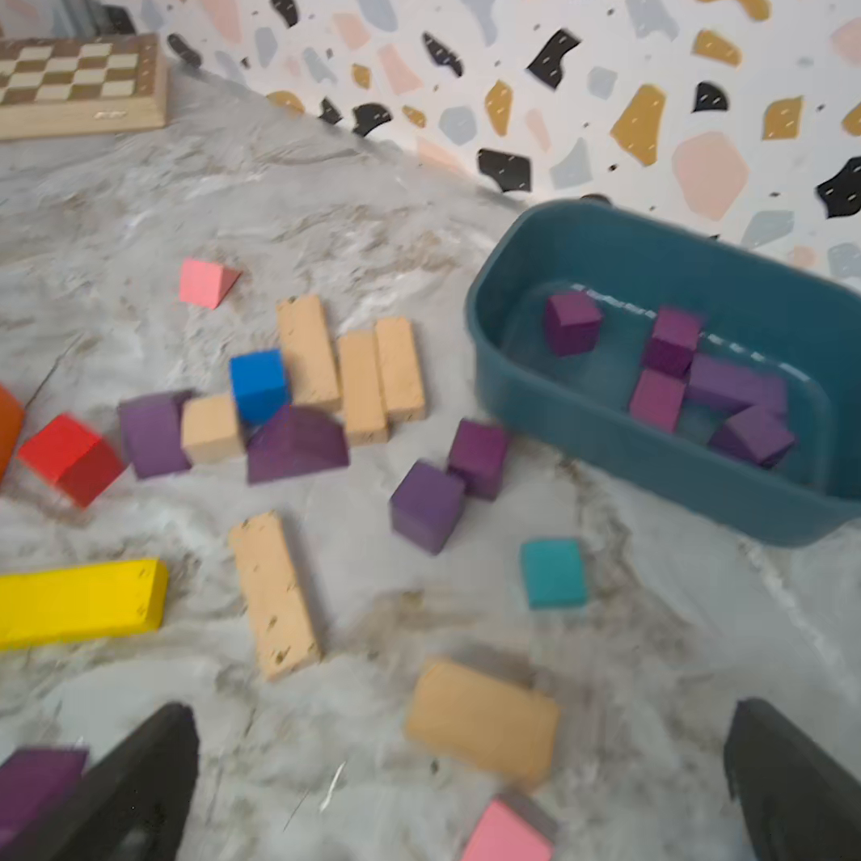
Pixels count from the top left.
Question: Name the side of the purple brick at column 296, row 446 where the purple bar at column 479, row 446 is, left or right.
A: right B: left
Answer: A: right

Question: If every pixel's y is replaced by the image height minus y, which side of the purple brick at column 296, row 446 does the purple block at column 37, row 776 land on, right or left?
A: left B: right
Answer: A: left

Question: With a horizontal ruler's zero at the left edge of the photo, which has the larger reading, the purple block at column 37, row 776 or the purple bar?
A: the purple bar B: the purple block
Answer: A: the purple bar

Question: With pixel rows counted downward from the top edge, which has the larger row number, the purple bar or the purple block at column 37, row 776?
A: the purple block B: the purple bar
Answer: A: the purple block

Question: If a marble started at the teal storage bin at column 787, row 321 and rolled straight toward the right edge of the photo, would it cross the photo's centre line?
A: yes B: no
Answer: B: no

